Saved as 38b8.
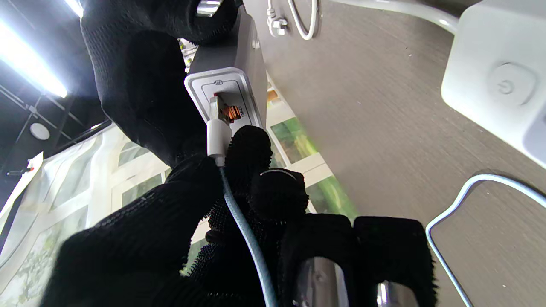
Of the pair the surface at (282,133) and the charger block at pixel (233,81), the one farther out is the surface at (282,133).
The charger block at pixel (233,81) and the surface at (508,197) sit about 174 millimeters from each other.
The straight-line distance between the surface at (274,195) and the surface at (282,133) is 616 millimeters.
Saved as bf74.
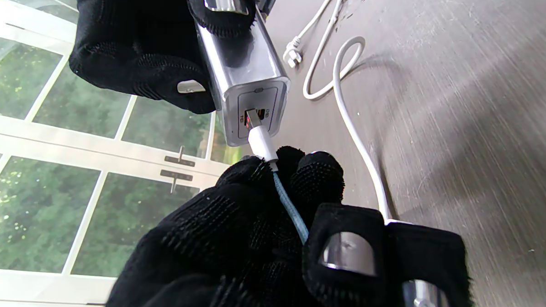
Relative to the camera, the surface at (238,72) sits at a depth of 122 millimeters.
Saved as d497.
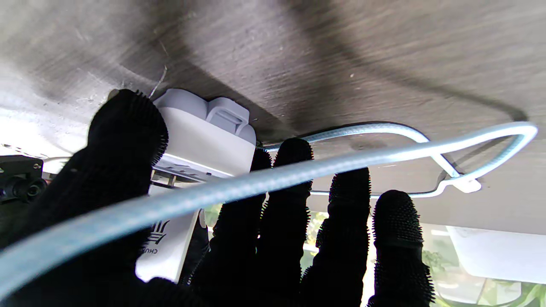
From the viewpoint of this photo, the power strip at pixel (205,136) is 92 millimeters away.
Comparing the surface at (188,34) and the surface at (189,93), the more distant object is the surface at (189,93).
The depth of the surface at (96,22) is 66 millimeters.
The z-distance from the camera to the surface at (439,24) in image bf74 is 200 millimeters.
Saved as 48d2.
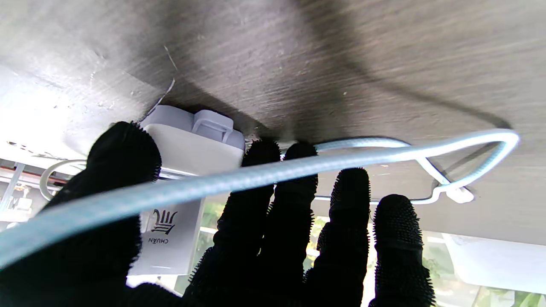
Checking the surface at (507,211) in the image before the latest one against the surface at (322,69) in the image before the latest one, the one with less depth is the surface at (322,69) in the image before the latest one.
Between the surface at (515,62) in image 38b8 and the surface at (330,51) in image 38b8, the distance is 244 millimeters.
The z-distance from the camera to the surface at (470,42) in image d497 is 52 millimeters.
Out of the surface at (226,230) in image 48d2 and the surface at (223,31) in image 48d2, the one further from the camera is the surface at (226,230) in image 48d2.
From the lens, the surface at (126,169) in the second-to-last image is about 62 millimeters away.
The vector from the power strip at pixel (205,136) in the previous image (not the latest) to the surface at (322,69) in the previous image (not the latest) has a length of 50 millimeters.
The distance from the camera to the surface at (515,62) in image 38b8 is 82 millimeters.
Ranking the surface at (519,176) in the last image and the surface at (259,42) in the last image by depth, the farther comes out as the surface at (519,176) in the last image.
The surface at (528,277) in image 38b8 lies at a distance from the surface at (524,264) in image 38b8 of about 10 millimeters.
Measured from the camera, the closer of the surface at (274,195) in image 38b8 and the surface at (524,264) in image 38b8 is the surface at (274,195) in image 38b8.
